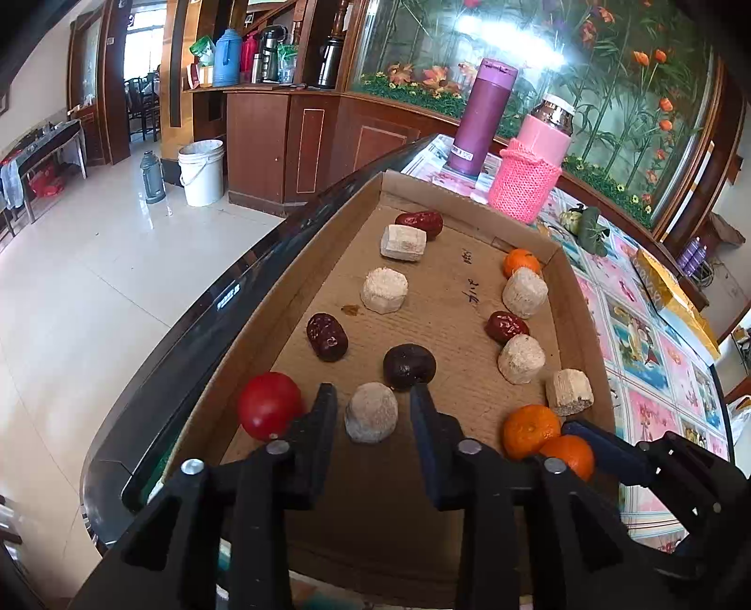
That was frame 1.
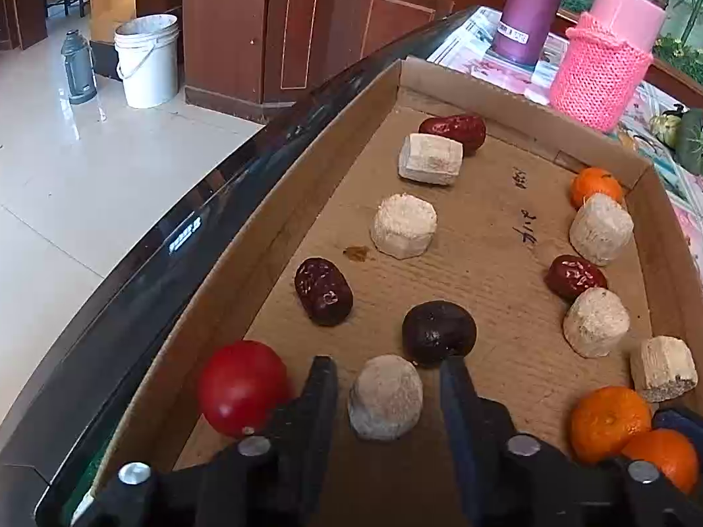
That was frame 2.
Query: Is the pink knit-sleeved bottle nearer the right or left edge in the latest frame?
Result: right
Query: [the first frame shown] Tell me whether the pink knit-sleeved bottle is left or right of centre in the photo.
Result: right
